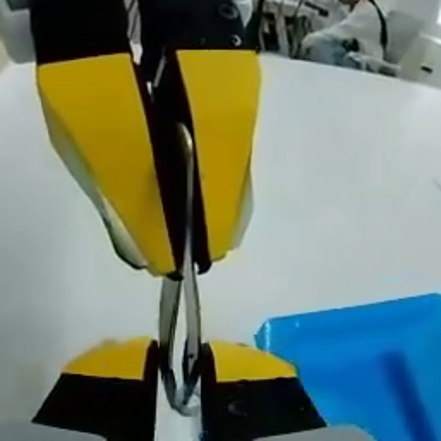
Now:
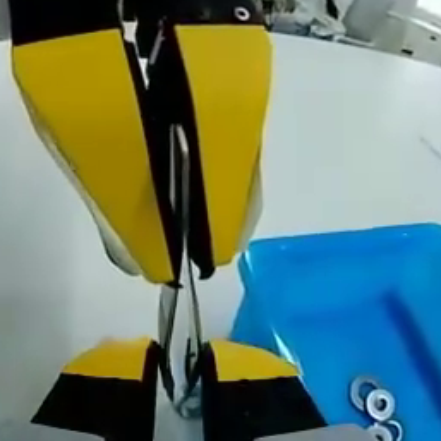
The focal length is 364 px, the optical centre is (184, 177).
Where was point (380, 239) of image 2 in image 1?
[384, 311]
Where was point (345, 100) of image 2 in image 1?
[364, 139]
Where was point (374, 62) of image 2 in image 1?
[395, 93]
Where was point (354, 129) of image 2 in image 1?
[371, 173]
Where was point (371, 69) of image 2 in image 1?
[391, 101]
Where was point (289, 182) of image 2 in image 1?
[305, 234]
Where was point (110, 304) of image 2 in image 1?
hidden
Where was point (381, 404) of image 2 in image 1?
out of view
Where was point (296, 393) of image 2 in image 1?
on the gripper
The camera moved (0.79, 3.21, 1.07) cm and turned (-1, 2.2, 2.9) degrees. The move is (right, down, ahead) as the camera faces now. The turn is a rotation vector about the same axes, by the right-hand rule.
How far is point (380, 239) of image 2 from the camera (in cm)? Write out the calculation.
In image 1: (384, 311)
Lens distortion: too large to triangulate
Estimated depth ≈ 15.3 cm
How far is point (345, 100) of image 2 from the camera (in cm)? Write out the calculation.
In image 1: (364, 139)
Lens distortion: too large to triangulate
Estimated depth ≈ 44.4 cm
